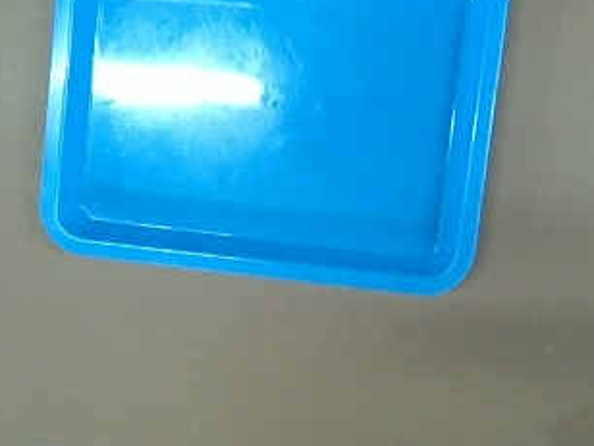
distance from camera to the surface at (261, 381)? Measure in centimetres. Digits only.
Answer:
61.2
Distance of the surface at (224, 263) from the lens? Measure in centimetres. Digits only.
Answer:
57.6
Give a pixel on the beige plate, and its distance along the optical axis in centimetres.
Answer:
not visible
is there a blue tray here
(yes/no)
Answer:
yes
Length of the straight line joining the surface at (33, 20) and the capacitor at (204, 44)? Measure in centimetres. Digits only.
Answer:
no capacitor in this image
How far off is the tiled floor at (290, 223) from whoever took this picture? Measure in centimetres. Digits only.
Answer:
not found
